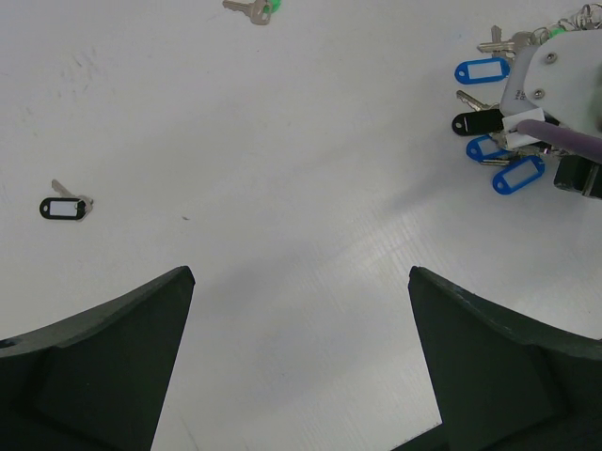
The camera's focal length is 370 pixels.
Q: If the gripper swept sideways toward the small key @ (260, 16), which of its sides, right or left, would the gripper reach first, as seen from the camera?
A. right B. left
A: A. right
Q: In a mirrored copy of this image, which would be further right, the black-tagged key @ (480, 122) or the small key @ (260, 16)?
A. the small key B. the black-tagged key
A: A. the small key
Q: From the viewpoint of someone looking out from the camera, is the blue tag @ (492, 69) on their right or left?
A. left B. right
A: B. right
